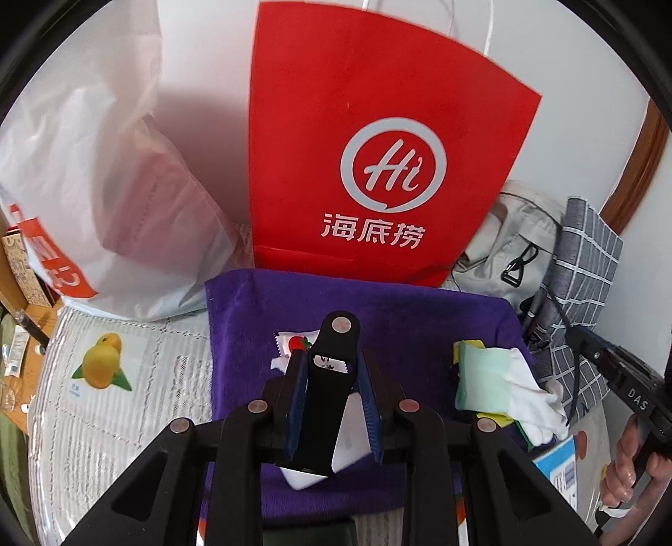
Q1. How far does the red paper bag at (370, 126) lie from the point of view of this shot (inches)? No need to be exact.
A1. 6

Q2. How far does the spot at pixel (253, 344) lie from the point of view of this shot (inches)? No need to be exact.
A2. 8

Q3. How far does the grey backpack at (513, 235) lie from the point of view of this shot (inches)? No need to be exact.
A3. 10

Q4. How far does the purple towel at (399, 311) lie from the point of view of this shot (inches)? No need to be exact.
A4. 11

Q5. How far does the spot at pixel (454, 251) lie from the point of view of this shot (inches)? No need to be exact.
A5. 10

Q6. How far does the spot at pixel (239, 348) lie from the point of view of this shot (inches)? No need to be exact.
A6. 8

